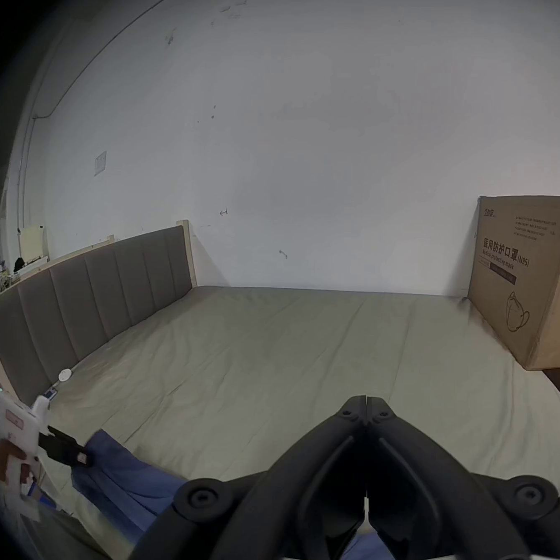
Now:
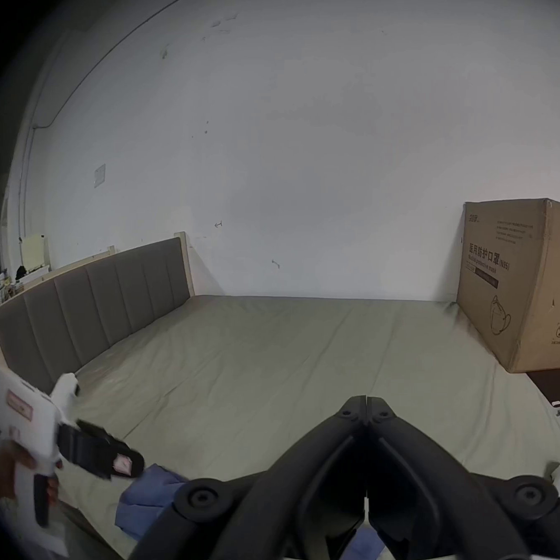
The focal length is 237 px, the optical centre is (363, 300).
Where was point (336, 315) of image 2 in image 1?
[347, 308]
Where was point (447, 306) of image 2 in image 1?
[459, 301]
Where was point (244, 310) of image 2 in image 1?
[250, 302]
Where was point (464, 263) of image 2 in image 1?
[477, 257]
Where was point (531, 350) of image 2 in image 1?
[548, 348]
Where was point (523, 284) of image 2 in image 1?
[543, 281]
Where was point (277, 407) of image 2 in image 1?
[293, 407]
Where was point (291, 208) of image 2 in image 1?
[300, 196]
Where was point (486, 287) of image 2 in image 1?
[502, 283]
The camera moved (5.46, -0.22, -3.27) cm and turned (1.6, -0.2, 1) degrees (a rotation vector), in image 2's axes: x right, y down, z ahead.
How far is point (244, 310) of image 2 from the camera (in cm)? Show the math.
In image 1: (250, 302)
Lens distortion: too large to triangulate
Depth by eye ≈ 100.3 cm
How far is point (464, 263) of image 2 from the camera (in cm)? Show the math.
In image 1: (477, 257)
Lens distortion: too large to triangulate
Depth by eye ≈ 106.5 cm
